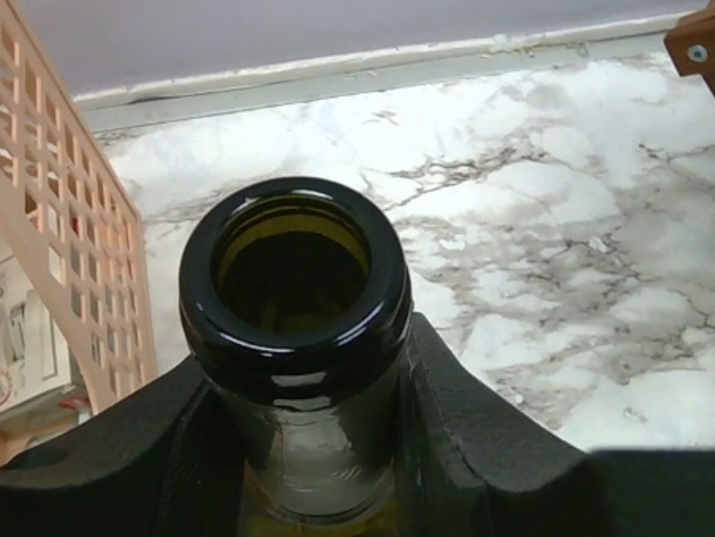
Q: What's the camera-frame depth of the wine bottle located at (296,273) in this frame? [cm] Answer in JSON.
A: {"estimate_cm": 11.8}
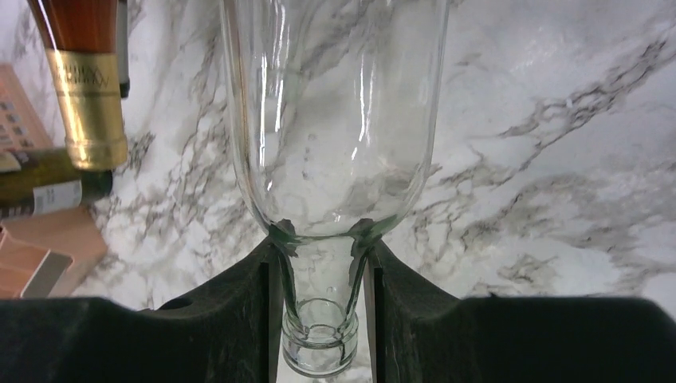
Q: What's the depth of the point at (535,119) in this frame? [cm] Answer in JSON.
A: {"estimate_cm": 19.7}
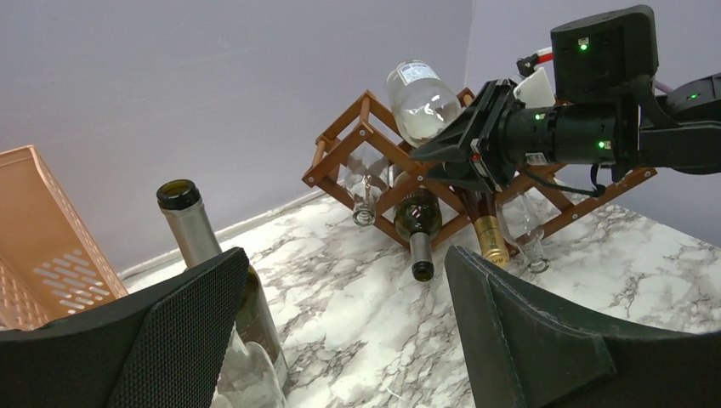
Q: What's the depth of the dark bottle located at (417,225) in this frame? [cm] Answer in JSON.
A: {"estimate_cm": 52.9}
